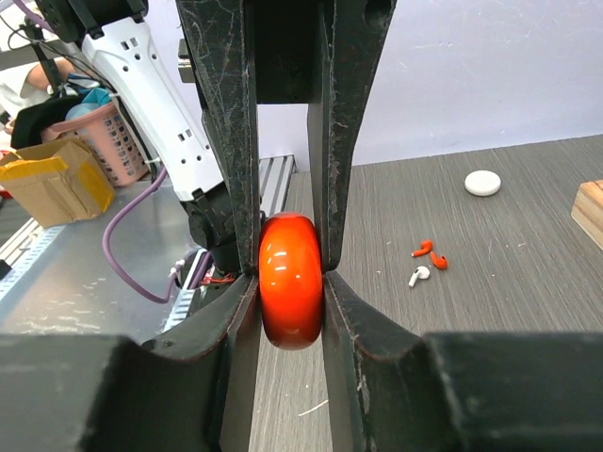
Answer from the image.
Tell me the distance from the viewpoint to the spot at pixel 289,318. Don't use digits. one hundred fourteen millimetres
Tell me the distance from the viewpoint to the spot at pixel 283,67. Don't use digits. one hundred forty-four millimetres
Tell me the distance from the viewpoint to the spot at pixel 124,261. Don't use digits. six hundred twenty-three millimetres
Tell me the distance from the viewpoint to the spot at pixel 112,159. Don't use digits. seven hundred seventy-three millimetres
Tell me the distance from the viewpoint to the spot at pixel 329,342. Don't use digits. one hundred one millimetres
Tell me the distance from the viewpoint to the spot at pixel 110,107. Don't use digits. seven hundred twenty-five millimetres
